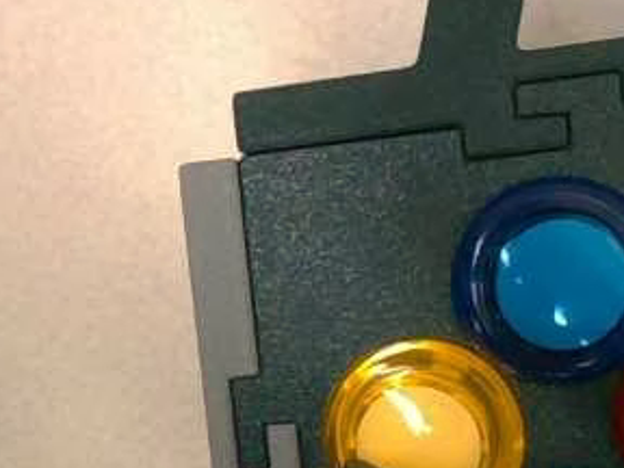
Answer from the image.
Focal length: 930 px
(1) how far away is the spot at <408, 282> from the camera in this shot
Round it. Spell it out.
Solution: Fifteen centimetres
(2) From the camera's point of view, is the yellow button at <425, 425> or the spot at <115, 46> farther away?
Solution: The spot at <115, 46>
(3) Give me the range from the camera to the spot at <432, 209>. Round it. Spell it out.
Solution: Fifteen centimetres
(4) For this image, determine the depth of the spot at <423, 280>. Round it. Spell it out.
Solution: Fifteen centimetres
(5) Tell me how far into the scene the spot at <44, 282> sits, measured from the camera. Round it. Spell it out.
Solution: Twenty-five centimetres
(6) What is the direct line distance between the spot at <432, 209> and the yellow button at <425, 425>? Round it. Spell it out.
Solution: Four centimetres
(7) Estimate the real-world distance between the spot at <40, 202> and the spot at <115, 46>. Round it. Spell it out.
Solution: Five centimetres
